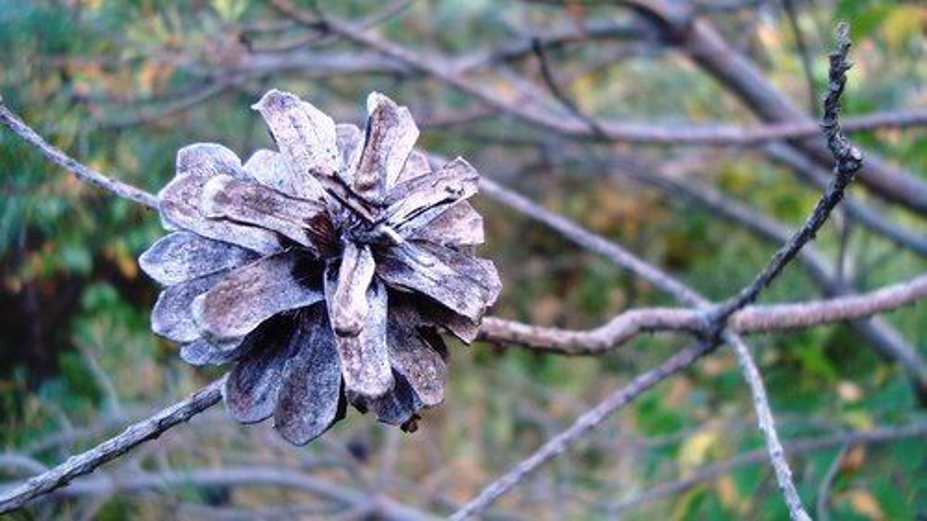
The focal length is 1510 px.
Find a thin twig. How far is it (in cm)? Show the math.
Pixel: (827, 199)
Endpoints: (720, 321), (846, 28)
Size in the image = √((846 - 720)² + (321 - 28)²) = 319 px
Physical size ≈ 4.8 cm
Distance = focal length × physical size / size in the image = 1510 × 4.8 / 319 = 22.7 cm
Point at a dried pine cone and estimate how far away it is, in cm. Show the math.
Pixel: (321, 269)
Endpoints: (147, 251), (499, 284)
Size in the image = √((499 - 147)² + (284 - 251)²) = 354 px
Physical size ≈ 5.7 cm
Distance = focal length × physical size / size in the image = 1510 × 5.7 / 354 = 24.3 cm
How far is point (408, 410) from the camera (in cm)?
24.4
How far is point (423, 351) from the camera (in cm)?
24.8
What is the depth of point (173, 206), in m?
0.241
